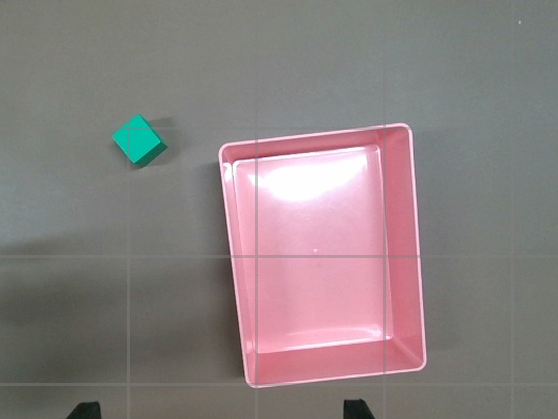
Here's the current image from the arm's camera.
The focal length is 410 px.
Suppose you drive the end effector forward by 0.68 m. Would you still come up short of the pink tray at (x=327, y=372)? no
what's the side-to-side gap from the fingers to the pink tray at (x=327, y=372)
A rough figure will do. 0.12 m to the right
